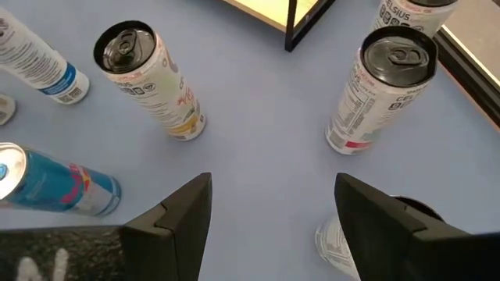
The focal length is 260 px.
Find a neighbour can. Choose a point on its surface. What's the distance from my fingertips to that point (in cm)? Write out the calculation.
Where the fingertips would meet: pixel (277, 183), depth ≈ 10.9 cm
Neighbour can: pixel (393, 72), depth ≈ 17.9 cm
Ahead = object depth - fingertip depth = 17.9 - 10.9 = 7.0 cm
Right of the fingertips ≈ 8.9 cm
Down from the fingertips ≈ -6.6 cm
Distance = sqrt(ahead^2 + right^2 + down^2) = sqrt(7.0^2 + 8.9^2 + (-6.6)^2) = 13.1 cm
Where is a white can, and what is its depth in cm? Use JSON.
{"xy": [423, 15], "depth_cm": 20.2}
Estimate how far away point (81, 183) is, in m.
0.254
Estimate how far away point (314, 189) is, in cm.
30.6
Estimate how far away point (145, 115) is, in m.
0.363
